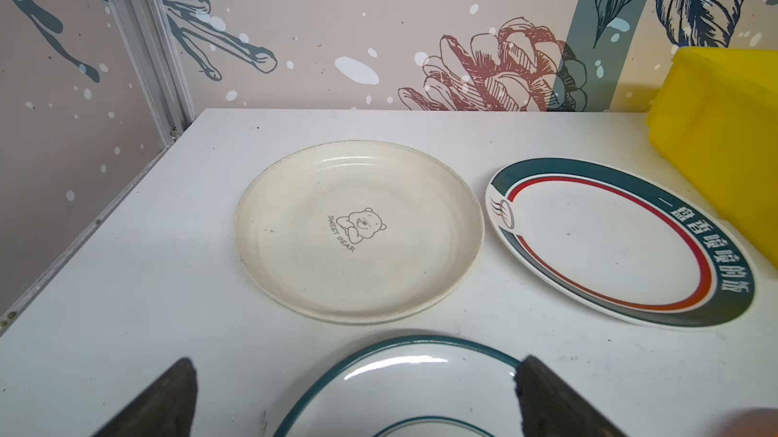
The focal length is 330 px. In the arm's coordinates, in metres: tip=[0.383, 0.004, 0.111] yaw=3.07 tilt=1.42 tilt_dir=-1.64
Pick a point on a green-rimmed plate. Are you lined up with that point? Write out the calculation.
Green-rimmed plate: at (601, 231)
Where the gripper would land if it went straight down: below the picture
Error right in the picture ≈ 0.212 m
Error up in the picture ≈ 0.156 m
Picture right, in the arm's axes = (cos(yaw), sin(yaw)) = (cos(3.07), sin(3.07)) = (-0.997, 0.072)
Picture up, in the arm's axes = (-sin(yaw), cos(yaw)) = (-0.072, -0.997)
Move = error right × picture right + error up × picture up = 0.212 × (-0.997, 0.072) + 0.156 × (-0.072, -0.997) = (-0.223, -0.140) m
Goal = tip + move = (0.383, 0.004) + (-0.223, -0.140) = (0.160, -0.136) m
Distance to move = √((-0.223)² + (-0.140)²) = 0.263 m
Lined up (within 0.02 m)? 0.263 ≥ 0.02, so no
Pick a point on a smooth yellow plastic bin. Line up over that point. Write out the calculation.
Smooth yellow plastic bin: at (732, 119)
Where the gripper would land if it went straight down: below the picture
Error right in the picture ≈ 0.326 m
Error up in the picture ≈ 0.206 m
Picture right, in the arm's axes = (cos(yaw), sin(yaw)) = (cos(3.07), sin(3.07)) = (-0.997, 0.072)
Picture up, in the arm's axes = (-sin(yaw), cos(yaw)) = (-0.072, -0.997)
Move = error right × picture right + error up × picture up = 0.326 × (-0.997, 0.072) + 0.206 × (-0.072, -0.997) = (-0.340, -0.182) m
Goal = tip + move = (0.383, 0.004) + (-0.340, -0.182) = (0.043, -0.178) m
Distance to move = √((-0.340)² + (-0.182)²) = 0.386 m
Lined up to begin with (within 0.02 m)? 0.386 ≥ 0.02, so no
